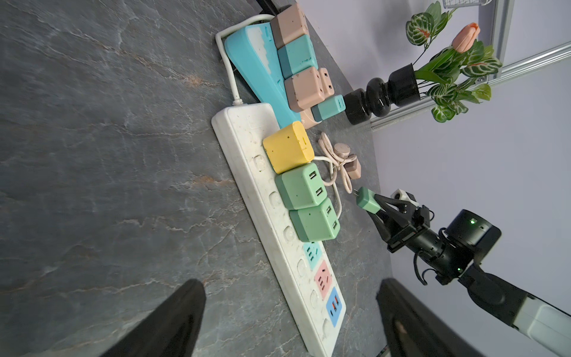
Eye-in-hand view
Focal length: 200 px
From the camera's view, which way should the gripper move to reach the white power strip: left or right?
left

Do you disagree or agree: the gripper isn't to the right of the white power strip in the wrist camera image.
disagree

